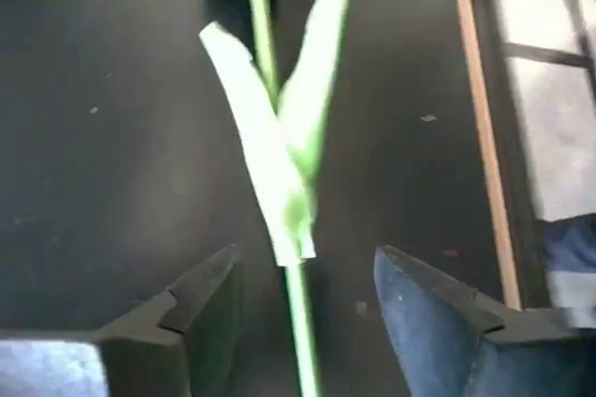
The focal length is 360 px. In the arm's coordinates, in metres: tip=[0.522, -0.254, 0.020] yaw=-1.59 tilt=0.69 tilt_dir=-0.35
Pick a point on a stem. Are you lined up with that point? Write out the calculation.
Stem: pixel (300, 314)
Where the gripper would land, going straight down: (297, 270)
Offset right in the image ≈ 0.001 m
Offset up in the image ≈ -0.015 m
Image right, in the arm's axes = (cos(yaw), sin(yaw)) = (cos(-1.59), sin(-1.59)) = (-0.019, -1.000)
Image up, in the arm's axes = (-sin(yaw), cos(yaw)) = (1.000, -0.019)
Move = offset right * image right + offset up * image up = 0.001 * (-0.019, -1.000) + (-0.015) * (1.000, -0.019) = (-0.015, -0.001) m
New position = tip + move = (0.522, -0.254) + (-0.015, -0.001) = (0.507, -0.255) m
Length of the move = sqrt((-0.015)^2 + (-0.001)^2) = 0.015 m
Lined up (within 0.02 m)? 0.015 < 0.02, so yes
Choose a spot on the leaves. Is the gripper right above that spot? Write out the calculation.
Leaves: pixel (285, 165)
Where the gripper would land, going straight down: (297, 270)
Offset right in the image ≈ -0.006 m
Offset up in the image ≈ 0.036 m
Image right, in the arm's axes = (cos(yaw), sin(yaw)) = (cos(-1.59), sin(-1.59)) = (-0.019, -1.000)
Image up, in the arm's axes = (-sin(yaw), cos(yaw)) = (1.000, -0.019)
Move = offset right * image right + offset up * image up = -0.006 * (-0.019, -1.000) + 0.036 * (1.000, -0.019) = (0.036, 0.005) m
New position = tip + move = (0.522, -0.254) + (0.036, 0.005) = (0.558, -0.249) m
Length of the move = sqrt(0.036^2 + 0.005^2) = 0.036 m
Lined up (within 0.02 m)? 0.036 >= 0.02, so no
